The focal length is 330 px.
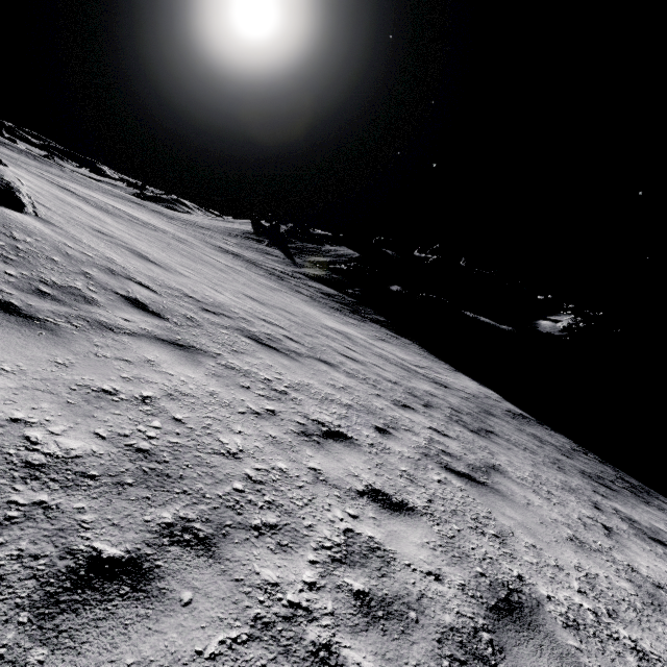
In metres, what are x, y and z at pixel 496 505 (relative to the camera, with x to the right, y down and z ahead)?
(2.16, 2.28, 4.42)

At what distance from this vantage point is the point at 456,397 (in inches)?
548

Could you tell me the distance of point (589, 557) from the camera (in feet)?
14.1

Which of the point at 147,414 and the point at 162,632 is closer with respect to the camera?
the point at 162,632

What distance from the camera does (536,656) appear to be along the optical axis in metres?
2.15

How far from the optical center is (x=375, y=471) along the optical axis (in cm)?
360

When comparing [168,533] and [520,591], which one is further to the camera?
[520,591]

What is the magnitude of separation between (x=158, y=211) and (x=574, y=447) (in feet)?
151

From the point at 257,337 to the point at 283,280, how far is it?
62.2 ft

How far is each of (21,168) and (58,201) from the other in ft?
26.3

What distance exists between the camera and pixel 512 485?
227 inches

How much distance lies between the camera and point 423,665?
66.8 inches

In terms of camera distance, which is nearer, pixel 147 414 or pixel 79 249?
pixel 147 414

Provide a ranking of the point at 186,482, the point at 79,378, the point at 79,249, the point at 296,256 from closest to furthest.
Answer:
the point at 186,482 → the point at 79,378 → the point at 79,249 → the point at 296,256

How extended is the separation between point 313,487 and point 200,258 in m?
14.9

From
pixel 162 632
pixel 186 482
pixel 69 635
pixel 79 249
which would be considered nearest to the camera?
pixel 69 635

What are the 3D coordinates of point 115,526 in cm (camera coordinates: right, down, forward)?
(-102, 91, 156)

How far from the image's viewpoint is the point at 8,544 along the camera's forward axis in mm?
1283

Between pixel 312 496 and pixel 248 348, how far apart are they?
11.6 feet

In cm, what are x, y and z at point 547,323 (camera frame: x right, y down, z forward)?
(2210, -102, 3441)

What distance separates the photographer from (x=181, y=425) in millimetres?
2553

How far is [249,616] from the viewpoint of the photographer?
1.50 m

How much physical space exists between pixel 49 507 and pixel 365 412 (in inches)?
177
